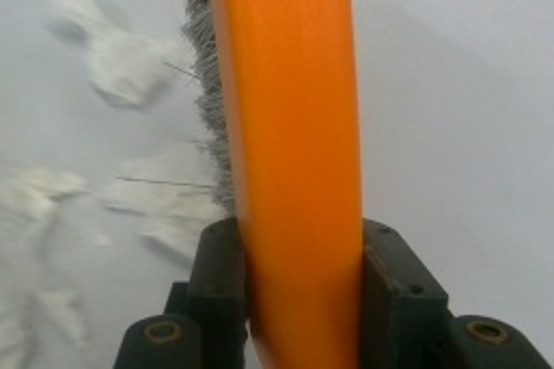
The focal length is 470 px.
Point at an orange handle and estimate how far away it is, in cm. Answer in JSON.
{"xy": [281, 9], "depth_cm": 7.6}
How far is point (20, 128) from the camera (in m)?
0.221
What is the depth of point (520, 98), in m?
0.205
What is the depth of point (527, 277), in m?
0.183
